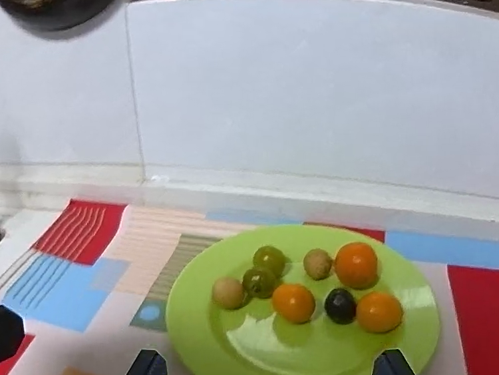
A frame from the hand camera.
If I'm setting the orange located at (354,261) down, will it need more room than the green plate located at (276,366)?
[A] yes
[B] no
[B] no
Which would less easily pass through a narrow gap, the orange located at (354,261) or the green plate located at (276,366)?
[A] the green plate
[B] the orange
[A] the green plate
